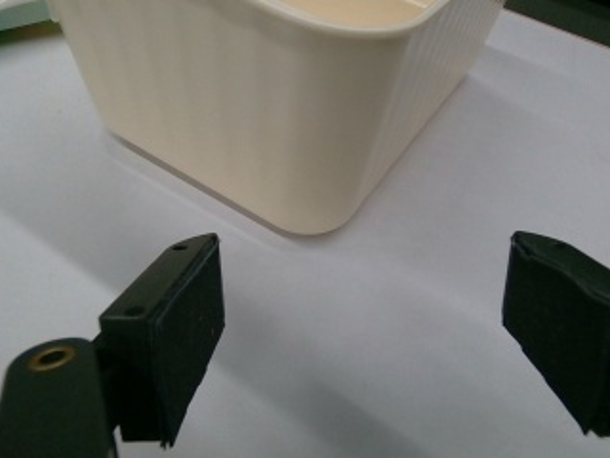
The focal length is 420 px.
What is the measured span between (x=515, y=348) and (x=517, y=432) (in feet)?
0.105

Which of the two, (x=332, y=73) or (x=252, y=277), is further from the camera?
(x=252, y=277)

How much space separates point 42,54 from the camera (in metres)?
0.238

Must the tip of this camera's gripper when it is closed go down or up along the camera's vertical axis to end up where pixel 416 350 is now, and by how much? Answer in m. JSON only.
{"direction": "down", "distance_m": 0.038}

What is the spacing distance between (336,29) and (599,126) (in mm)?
265

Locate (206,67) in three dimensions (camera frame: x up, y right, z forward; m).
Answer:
(0.050, -0.030, 0.130)

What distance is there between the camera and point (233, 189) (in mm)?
168

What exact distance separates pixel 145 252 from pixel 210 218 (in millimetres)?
29

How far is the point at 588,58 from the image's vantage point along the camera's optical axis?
0.345 meters

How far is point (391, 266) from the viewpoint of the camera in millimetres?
175

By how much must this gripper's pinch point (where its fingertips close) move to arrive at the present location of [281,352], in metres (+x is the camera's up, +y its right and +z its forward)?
(-0.036, -0.023, 0.032)

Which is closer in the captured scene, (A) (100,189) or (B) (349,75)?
(B) (349,75)

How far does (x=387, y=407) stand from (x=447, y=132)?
6.68 inches

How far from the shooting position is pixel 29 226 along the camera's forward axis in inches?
6.47

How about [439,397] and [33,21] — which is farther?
[33,21]

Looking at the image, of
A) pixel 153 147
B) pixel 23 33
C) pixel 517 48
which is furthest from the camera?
pixel 517 48

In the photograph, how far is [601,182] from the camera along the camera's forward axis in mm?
234

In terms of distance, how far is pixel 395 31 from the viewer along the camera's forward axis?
0.103m

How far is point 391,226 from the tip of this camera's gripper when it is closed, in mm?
82

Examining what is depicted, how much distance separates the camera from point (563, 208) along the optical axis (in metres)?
0.214

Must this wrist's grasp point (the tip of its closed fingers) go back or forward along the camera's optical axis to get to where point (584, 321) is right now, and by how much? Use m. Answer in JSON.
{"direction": "back", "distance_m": 0.041}

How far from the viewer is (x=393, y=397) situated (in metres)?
0.138

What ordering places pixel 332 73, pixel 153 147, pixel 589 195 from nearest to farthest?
pixel 332 73 < pixel 153 147 < pixel 589 195

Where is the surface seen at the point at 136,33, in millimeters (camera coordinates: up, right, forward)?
(64, -55, 138)

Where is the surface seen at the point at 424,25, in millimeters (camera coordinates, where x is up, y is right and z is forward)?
(56, 33, 112)

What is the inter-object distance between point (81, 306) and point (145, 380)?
0.095m

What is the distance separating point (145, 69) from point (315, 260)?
94 mm
